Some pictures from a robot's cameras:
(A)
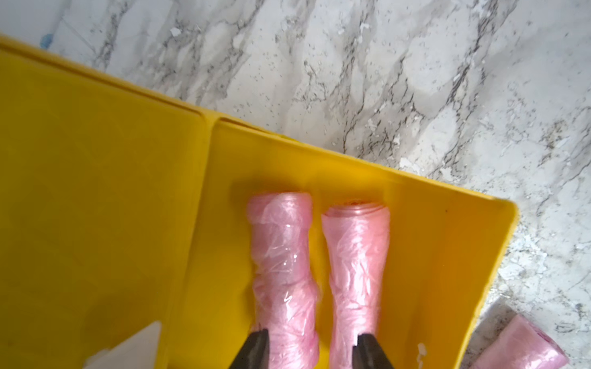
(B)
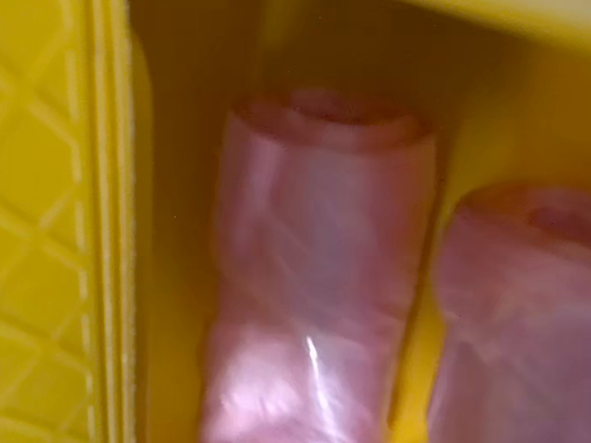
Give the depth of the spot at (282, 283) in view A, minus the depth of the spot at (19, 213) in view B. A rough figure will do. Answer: 96 millimetres
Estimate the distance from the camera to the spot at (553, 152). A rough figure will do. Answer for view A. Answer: 198 millimetres
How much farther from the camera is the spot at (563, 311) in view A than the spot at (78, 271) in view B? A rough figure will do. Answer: 141 millimetres
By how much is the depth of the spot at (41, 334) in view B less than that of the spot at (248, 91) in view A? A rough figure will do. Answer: 209 millimetres
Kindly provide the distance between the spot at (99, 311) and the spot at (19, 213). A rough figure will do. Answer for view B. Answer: 15 millimetres
